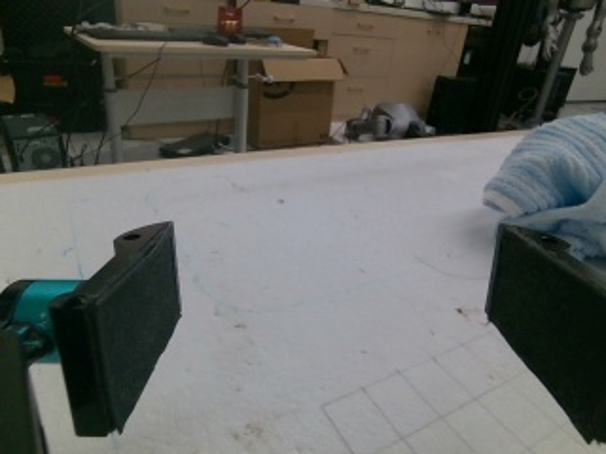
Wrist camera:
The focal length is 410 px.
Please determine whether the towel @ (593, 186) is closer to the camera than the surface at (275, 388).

No

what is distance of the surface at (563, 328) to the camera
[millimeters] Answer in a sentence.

The z-distance from the camera to the surface at (563, 328) is 76 mm.

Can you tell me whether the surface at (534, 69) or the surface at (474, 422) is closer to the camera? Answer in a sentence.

The surface at (534, 69) and the surface at (474, 422) differ in depth, and the closer of them is the surface at (474, 422).

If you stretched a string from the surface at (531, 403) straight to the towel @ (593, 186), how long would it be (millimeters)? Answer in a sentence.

The actual distance between the surface at (531, 403) and the towel @ (593, 186) is close to 168 mm.

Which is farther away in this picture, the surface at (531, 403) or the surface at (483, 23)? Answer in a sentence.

Between the surface at (531, 403) and the surface at (483, 23), the greater distance from the camera belongs to the surface at (483, 23).

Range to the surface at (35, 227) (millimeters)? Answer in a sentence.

The surface at (35, 227) has a depth from the camera of 251 mm.

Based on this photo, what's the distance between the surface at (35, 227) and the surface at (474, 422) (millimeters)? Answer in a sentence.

As the crow flies, the surface at (35, 227) to the surface at (474, 422) is 262 mm.

